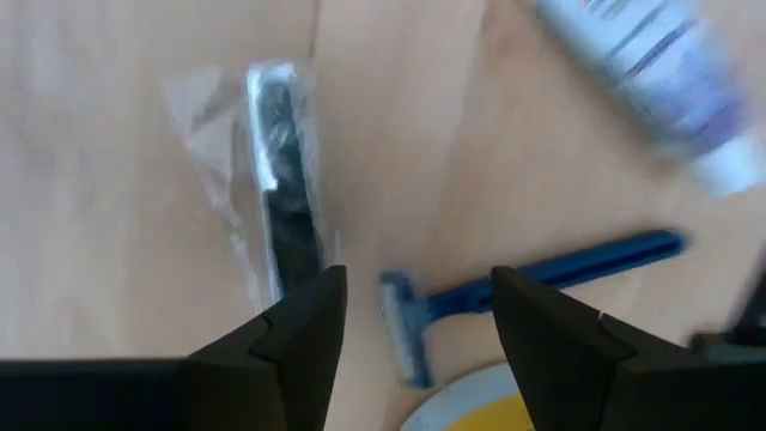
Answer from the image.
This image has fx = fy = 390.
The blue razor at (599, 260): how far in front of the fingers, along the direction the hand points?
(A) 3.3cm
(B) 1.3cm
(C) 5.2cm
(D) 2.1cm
(A)
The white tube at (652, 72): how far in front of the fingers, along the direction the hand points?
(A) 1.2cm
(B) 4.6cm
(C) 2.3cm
(C)
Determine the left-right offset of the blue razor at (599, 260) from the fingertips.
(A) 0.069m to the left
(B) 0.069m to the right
(B)
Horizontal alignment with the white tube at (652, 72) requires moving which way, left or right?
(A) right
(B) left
(A)
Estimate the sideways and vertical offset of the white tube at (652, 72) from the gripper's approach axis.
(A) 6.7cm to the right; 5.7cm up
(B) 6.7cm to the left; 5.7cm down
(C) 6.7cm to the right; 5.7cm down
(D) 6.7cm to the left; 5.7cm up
(A)
